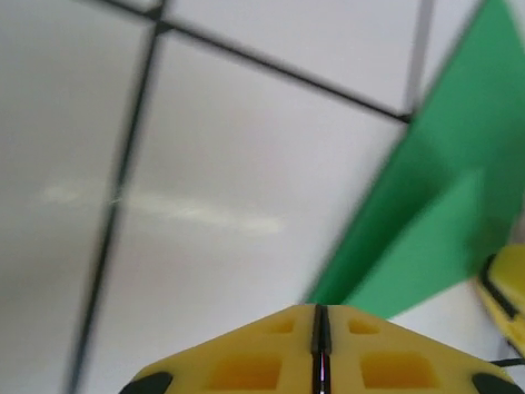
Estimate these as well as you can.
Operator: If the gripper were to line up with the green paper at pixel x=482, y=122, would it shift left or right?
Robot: Right.
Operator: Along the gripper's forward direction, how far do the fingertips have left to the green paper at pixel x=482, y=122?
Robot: Approx. 12.3 cm.
